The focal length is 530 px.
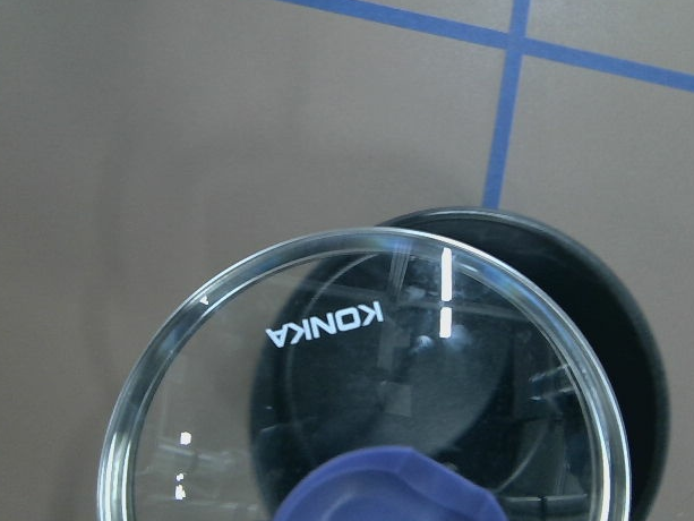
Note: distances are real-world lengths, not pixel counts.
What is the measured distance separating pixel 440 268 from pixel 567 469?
92 millimetres

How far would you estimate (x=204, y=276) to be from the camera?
28.7cm

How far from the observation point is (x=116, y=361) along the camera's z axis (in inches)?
11.12

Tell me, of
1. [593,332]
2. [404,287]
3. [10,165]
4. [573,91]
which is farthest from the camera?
[573,91]

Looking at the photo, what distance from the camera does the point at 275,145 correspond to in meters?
0.29

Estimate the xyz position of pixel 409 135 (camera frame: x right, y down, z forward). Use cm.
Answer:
(3.5, -7.1, 29.8)

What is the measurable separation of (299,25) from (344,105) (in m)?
0.05

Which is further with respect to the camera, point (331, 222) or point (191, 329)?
point (331, 222)

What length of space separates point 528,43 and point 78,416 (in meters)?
0.33

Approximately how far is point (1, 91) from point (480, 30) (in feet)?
0.87

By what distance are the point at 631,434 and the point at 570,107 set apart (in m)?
0.18

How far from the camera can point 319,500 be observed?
14.3 centimetres

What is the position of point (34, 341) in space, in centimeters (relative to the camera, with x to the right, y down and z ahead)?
(-16.6, 4.3, 27.8)

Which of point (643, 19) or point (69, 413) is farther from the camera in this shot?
point (643, 19)

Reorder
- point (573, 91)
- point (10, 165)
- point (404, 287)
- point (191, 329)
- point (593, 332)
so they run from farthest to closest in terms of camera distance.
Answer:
point (573, 91) > point (10, 165) > point (593, 332) > point (404, 287) > point (191, 329)

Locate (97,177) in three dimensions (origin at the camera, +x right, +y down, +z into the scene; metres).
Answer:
(-0.134, -0.045, 0.282)

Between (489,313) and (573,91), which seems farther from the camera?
(573,91)

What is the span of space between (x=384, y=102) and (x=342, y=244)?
0.429ft

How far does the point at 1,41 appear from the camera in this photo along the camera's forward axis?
27.7 cm

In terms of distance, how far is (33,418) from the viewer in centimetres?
27.8

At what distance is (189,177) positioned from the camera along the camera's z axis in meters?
0.29

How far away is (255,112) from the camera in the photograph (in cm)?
29.0

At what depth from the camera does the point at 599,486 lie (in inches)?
7.58
